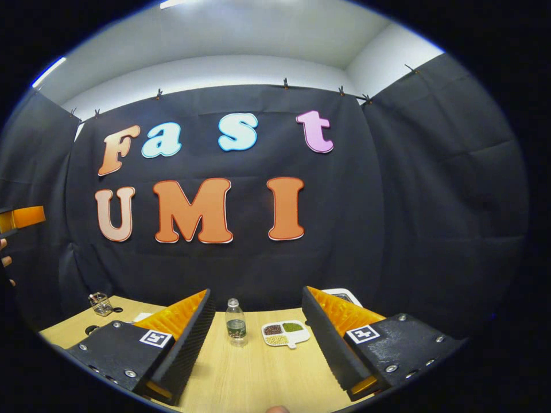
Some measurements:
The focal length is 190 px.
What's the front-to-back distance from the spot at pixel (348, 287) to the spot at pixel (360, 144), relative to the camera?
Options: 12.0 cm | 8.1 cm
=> 12.0 cm
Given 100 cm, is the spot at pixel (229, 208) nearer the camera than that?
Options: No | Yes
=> Yes
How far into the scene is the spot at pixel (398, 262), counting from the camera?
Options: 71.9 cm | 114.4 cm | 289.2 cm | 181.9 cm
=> 71.9 cm
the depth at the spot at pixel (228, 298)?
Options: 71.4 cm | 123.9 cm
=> 71.4 cm
